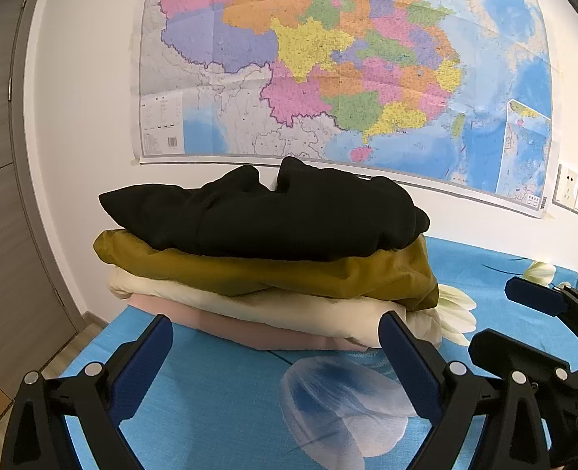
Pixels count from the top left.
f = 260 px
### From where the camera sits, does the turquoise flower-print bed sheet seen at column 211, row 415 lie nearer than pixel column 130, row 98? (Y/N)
Y.

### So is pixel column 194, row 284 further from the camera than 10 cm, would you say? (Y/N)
Y.

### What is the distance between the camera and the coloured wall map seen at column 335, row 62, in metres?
0.352 m.

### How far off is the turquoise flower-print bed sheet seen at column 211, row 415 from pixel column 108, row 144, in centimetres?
69.3 cm.

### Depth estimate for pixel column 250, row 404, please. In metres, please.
0.202 m.

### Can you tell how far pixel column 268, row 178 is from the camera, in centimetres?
47.6 cm.

